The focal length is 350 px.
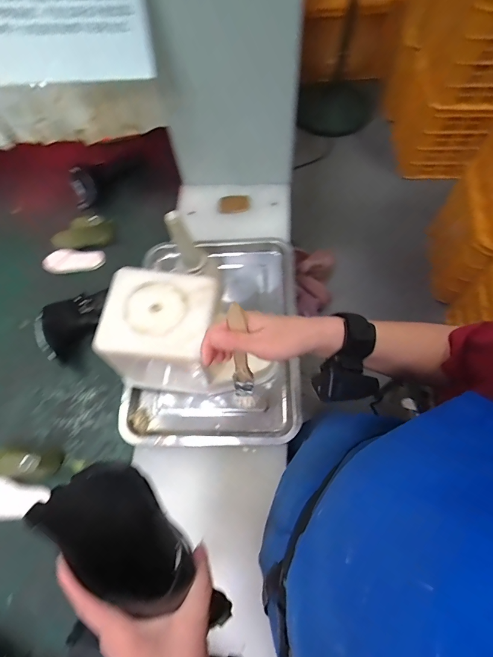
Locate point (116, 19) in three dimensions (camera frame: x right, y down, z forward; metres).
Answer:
(-0.176, -0.418, 0.469)

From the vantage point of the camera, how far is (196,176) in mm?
777

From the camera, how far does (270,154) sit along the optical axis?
66.7 centimetres

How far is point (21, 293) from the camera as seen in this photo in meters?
0.847

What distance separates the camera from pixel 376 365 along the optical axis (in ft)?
1.255

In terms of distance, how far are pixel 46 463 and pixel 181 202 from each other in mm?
584

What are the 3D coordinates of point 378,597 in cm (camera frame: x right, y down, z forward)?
(7.3, 15.0, 19.3)

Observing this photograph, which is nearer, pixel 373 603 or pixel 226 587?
pixel 373 603

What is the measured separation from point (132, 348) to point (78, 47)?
1.413ft

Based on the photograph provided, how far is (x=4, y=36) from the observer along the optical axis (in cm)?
45.7

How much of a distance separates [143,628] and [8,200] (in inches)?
37.62

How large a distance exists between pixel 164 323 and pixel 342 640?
36.4 cm

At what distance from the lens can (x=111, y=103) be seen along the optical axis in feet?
2.230

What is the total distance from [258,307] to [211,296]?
0.241 meters

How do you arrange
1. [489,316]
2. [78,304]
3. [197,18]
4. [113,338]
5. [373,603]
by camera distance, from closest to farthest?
[373,603] → [113,338] → [197,18] → [78,304] → [489,316]

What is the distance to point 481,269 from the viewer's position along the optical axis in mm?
1308

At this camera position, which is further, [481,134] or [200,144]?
[481,134]

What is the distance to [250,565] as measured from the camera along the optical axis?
48.2 centimetres

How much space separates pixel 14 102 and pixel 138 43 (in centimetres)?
34.9

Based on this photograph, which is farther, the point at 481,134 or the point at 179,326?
the point at 481,134

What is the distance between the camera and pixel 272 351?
0.338 meters

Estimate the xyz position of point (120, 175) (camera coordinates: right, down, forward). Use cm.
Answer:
(-33.1, -40.0, 90.7)

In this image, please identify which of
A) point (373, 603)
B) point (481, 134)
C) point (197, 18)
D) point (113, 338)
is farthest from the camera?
point (481, 134)
